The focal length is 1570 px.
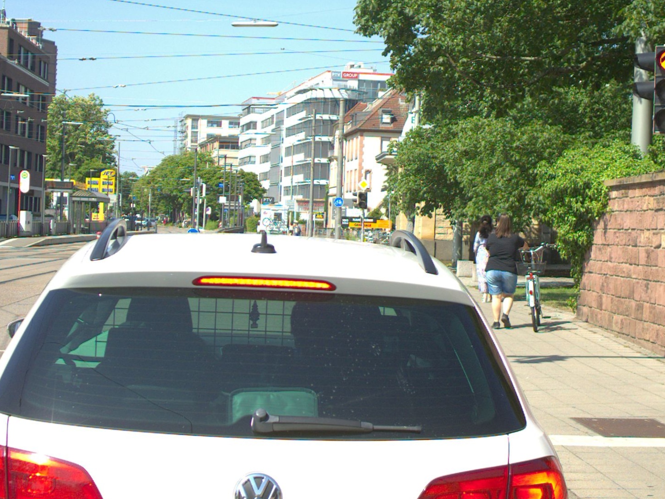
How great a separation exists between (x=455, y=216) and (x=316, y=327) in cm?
5540

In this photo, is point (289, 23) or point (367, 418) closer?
point (367, 418)

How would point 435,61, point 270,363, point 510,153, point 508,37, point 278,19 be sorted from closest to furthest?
point 270,363
point 508,37
point 435,61
point 510,153
point 278,19

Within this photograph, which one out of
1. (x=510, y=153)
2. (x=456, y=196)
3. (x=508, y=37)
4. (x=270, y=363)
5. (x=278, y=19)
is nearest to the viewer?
(x=270, y=363)

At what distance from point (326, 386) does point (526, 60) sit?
83.4 ft

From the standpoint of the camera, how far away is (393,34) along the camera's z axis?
2755cm

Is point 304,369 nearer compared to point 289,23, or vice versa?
point 304,369

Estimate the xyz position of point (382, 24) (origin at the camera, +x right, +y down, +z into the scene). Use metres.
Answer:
(0.89, -3.95, 27.78)

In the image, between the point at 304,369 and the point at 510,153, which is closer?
the point at 304,369

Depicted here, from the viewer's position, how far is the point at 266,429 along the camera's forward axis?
3.72 metres

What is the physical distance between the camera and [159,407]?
11.8ft

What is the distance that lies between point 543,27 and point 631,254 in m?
6.73

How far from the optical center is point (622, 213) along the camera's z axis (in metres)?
21.2

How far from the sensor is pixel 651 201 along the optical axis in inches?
774

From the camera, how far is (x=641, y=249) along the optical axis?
2009 centimetres

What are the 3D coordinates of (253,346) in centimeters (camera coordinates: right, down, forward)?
(-20, 24, 385)

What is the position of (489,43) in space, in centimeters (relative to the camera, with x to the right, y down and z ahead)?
(254, -332, 2550)

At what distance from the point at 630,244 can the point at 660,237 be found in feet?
5.38

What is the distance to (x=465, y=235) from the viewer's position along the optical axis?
59.0 m

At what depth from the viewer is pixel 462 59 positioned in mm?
28103

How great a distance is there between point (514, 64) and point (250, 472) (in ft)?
85.9

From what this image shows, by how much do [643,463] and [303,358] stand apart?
6293 mm

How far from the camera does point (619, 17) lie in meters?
27.2
